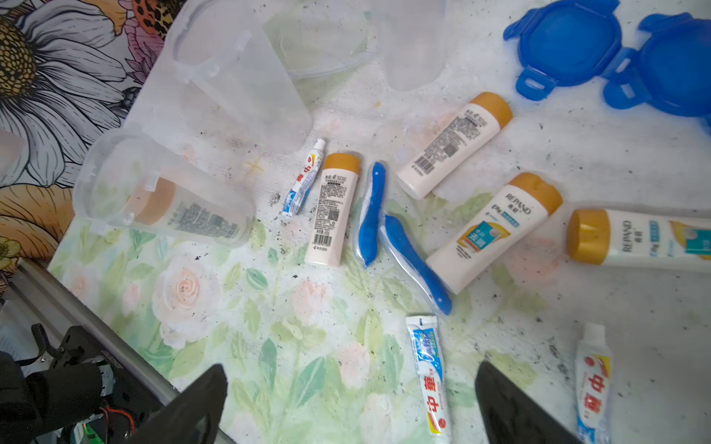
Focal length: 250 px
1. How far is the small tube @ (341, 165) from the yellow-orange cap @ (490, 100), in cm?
15.7 cm
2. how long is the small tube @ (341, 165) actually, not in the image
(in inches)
4.6 in
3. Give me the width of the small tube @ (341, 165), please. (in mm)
35 mm
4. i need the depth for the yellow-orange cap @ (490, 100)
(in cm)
24.2 cm
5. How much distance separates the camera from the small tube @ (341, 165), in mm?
272 mm
